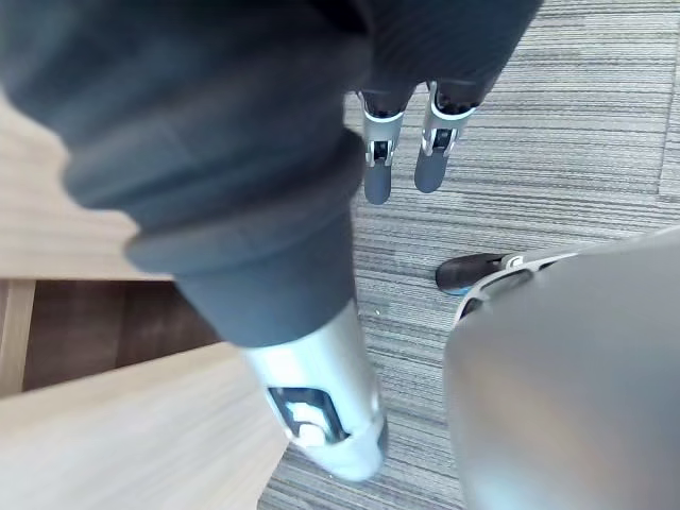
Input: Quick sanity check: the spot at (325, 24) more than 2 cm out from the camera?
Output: yes
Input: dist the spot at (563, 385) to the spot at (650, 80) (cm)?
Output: I'd say 68.6 cm.
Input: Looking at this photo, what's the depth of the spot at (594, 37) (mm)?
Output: Roughly 514 mm from the viewpoint.
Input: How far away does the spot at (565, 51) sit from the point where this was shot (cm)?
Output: Its depth is about 52.7 cm.
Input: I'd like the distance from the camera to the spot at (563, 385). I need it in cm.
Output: It's roughly 7.4 cm from the lens.
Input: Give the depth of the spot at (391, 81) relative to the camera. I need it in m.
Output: Its depth is about 0.075 m.
